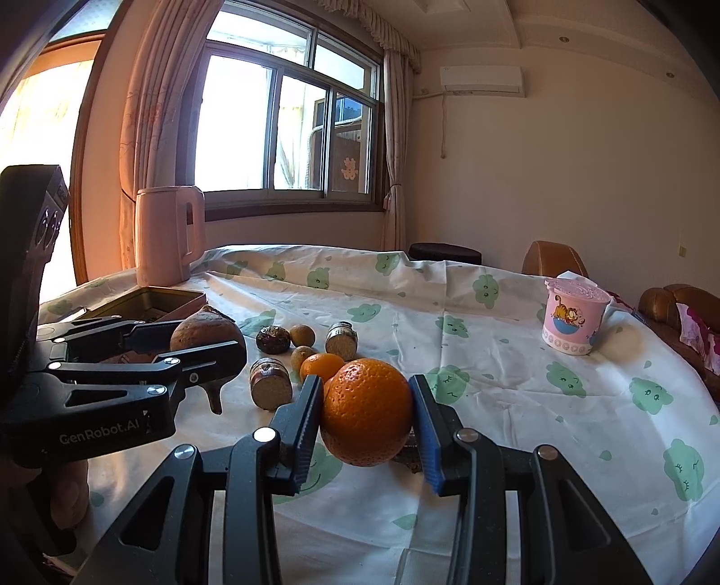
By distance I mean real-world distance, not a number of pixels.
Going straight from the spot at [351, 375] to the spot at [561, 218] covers 8 feet.
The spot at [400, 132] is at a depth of 7 feet.
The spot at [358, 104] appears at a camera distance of 6 feet.
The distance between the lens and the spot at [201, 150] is 4 feet.
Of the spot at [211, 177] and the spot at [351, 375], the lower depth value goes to the spot at [351, 375].
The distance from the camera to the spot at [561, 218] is 6 feet.
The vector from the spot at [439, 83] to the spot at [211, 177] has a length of 7 feet.
